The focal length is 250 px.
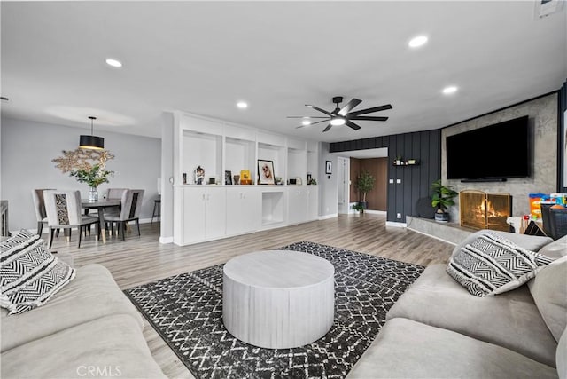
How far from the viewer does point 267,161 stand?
6.53m

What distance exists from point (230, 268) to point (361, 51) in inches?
92.0

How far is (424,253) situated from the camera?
4125 millimetres

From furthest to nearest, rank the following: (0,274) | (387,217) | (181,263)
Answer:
(387,217) → (181,263) → (0,274)

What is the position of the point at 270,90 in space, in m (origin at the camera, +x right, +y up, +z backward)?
(-0.18, 1.37, -3.51)

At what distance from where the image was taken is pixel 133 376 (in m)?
0.88

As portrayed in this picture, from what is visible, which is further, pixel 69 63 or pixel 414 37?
pixel 69 63

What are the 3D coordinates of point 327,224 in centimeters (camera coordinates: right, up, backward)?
(121, -95, -700)

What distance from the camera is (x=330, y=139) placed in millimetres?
7469

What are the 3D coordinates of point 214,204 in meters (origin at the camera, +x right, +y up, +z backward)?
(-1.37, -0.30, -5.07)

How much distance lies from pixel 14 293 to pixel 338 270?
2.89 metres

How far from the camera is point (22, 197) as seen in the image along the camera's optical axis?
213 inches

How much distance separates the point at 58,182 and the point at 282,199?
522 cm

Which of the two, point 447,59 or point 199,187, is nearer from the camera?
point 447,59

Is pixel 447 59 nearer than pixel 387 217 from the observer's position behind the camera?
Yes

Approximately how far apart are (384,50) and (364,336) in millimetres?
2512

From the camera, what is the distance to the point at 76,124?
5762 millimetres

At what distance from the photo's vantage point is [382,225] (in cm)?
676

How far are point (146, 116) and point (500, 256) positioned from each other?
5581mm

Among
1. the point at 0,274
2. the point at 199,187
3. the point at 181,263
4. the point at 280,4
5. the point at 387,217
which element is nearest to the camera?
the point at 0,274

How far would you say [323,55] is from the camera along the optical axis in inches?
100

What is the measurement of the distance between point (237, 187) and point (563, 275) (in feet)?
16.2

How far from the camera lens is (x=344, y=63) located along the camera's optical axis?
2.71 m
